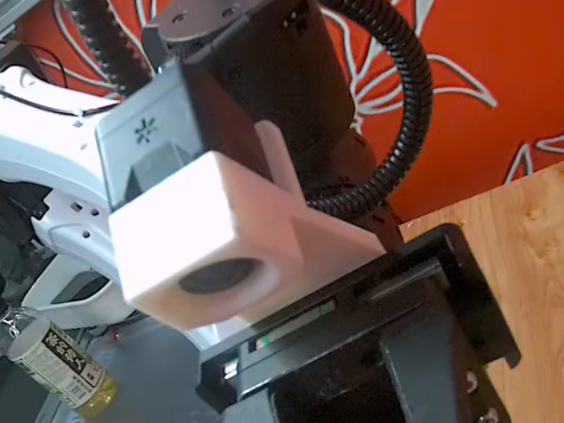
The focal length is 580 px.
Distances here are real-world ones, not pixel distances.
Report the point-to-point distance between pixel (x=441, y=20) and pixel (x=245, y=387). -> It comes to 21.1 inches.
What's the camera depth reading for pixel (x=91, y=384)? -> Approximately 30.7 inches.
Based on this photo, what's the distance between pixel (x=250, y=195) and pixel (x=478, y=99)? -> Straight line: 23.5 inches.
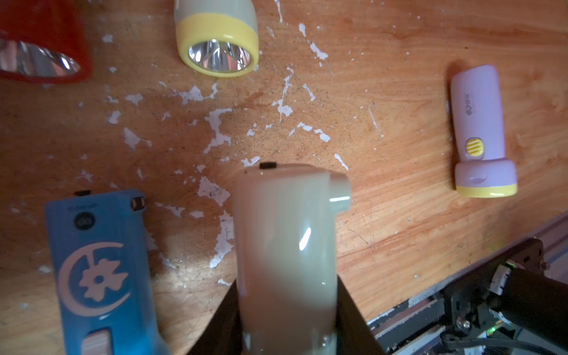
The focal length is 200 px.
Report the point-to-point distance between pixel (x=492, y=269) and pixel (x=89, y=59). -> It comes to 16.8 inches.
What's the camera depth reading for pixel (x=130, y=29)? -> Approximately 4.8 inches.
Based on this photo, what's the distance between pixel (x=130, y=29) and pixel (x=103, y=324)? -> Straight line: 6.0 inches.
